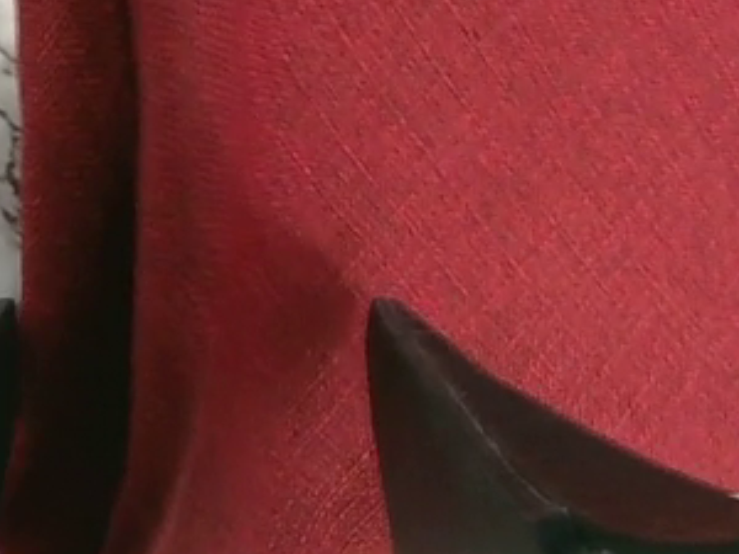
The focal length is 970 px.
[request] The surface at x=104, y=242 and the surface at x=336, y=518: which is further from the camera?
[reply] the surface at x=336, y=518
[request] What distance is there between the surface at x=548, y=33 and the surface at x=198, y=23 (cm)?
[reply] 6.3cm
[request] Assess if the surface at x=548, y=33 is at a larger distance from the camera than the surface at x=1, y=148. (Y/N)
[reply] Y
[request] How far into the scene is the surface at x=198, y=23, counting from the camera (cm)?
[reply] 13.4cm
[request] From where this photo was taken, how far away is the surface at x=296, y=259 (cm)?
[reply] 15.2cm
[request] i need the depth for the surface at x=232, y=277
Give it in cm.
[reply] 14.4cm
